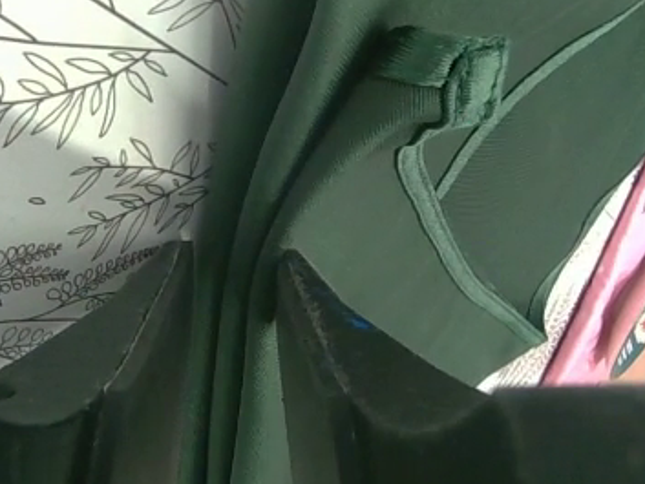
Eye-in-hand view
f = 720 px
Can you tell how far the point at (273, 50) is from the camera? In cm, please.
The depth is 12.0 centimetres.
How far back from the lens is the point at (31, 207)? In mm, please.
About 113 millimetres from the camera.
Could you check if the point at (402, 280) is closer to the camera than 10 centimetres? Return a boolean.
false
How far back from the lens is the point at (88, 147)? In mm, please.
116 millimetres.
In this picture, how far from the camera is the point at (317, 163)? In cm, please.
The point at (317, 163) sits about 14.1 centimetres away.
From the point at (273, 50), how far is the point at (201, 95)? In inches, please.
Looks like 0.7 inches.
